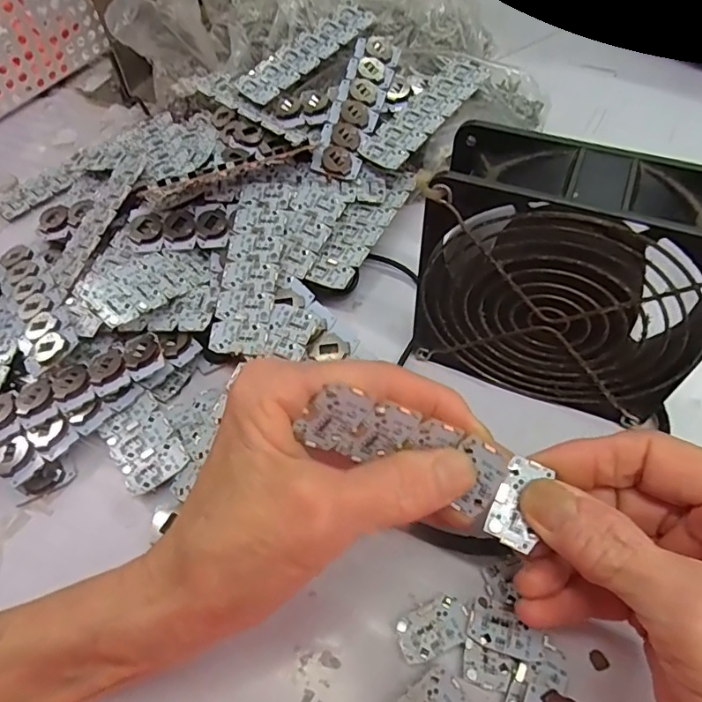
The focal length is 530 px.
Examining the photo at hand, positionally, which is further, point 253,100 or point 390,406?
point 253,100

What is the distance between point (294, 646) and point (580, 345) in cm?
17.2

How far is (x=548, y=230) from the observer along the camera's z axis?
0.619ft

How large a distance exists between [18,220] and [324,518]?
0.343 metres

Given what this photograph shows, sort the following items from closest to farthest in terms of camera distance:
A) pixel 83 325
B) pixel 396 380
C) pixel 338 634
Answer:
pixel 396 380
pixel 338 634
pixel 83 325

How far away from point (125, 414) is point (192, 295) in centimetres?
7.1

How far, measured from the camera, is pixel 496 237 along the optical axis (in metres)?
0.201

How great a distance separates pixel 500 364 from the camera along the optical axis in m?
0.262

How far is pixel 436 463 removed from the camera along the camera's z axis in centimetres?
17.2

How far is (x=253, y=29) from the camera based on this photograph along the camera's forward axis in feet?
1.259

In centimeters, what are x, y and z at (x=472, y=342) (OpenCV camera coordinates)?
(5.8, -0.4, 25.5)

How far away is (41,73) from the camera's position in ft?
1.521

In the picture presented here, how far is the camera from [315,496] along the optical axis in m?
0.148

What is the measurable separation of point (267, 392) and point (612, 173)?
146 millimetres

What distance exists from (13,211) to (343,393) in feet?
1.090

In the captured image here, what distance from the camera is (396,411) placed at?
0.544 ft

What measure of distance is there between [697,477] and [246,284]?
0.701 ft

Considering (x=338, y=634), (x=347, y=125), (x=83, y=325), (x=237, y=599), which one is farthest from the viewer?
(x=347, y=125)

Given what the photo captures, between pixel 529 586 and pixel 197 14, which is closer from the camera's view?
pixel 529 586

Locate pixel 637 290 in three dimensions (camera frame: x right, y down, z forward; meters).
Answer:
(0.105, -0.022, 0.193)

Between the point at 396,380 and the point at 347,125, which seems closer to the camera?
the point at 396,380

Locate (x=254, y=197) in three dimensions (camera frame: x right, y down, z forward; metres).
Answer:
(-0.055, -0.088, 0.304)

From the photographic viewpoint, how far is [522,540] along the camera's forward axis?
0.575 ft
